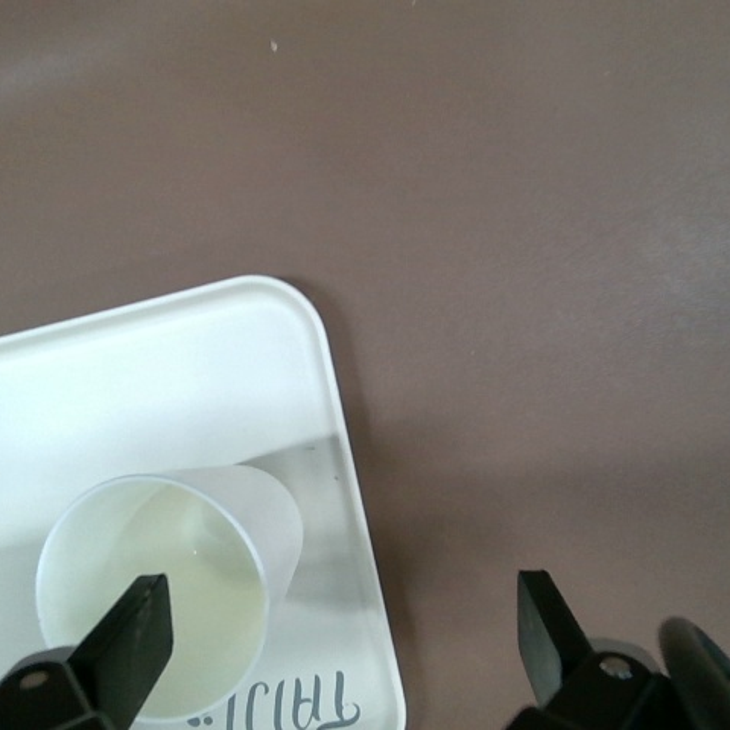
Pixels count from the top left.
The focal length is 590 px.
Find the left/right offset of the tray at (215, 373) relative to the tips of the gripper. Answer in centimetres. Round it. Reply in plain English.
The arm's lateral step to align the jaws with the tray at (215, 373) is 6 centimetres left.
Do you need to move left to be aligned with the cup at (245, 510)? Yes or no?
Yes.
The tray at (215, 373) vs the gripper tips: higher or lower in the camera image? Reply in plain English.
In the camera image, the tray at (215, 373) appears higher than the gripper tips.
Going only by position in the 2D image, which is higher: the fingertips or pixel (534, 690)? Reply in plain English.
In the 2D image, the fingertips appear higher than pixel (534, 690).
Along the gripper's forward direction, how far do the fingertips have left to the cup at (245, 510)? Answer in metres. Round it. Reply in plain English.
In the pointing direction, the distance still to close between the jaws and the cup at (245, 510) is 0.03 metres.
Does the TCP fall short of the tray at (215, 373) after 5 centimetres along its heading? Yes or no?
Yes.
